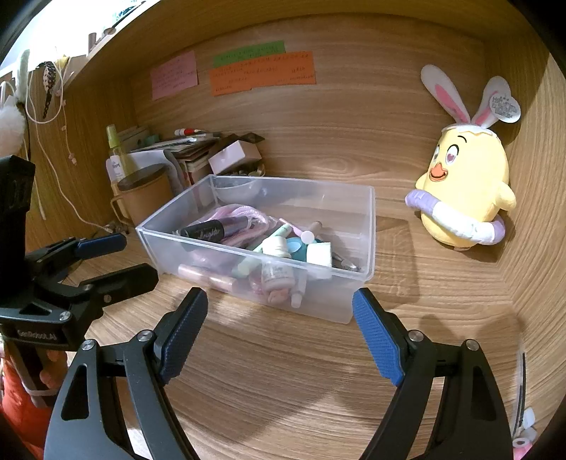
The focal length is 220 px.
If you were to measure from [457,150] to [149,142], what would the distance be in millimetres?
602

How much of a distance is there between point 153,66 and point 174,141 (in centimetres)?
26.0

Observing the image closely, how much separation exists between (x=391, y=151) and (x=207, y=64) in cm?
39.4

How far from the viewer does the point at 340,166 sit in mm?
377

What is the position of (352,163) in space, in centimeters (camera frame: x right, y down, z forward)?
(13.2, -12.8, 36.6)

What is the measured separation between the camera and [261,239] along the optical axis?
28.3 centimetres

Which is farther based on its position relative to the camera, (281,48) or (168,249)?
(281,48)

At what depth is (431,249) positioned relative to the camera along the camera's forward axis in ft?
0.844

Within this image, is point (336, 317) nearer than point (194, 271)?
Yes

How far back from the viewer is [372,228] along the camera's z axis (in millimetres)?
190

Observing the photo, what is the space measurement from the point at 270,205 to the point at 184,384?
0.265m

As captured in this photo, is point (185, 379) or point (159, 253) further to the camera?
point (159, 253)

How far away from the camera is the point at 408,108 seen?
0.271m

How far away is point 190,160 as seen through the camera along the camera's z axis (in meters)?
0.340

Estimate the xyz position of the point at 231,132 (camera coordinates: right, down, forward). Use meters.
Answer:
(-0.097, -0.208, 0.403)

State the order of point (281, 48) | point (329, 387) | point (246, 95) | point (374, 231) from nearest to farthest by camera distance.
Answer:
point (329, 387)
point (374, 231)
point (281, 48)
point (246, 95)

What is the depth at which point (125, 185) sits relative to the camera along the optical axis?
0.890 ft

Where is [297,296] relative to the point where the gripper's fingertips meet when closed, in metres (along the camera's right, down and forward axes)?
(0.015, 0.019, 0.059)

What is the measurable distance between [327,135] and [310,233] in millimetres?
208

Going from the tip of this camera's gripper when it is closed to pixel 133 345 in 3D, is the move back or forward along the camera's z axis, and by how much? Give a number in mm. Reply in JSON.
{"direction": "back", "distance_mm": 70}

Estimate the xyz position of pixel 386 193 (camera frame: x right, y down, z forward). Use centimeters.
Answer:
(20.3, -7.7, 37.3)

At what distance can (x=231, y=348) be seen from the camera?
0.594ft

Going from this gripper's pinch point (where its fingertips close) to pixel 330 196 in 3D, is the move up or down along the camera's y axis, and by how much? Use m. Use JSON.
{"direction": "up", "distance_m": 0.088}

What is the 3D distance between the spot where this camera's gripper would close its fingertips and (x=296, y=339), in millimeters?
84

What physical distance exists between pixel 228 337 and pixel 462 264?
310 millimetres

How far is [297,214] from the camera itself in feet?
1.060

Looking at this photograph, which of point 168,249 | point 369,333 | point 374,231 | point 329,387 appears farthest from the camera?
point 168,249
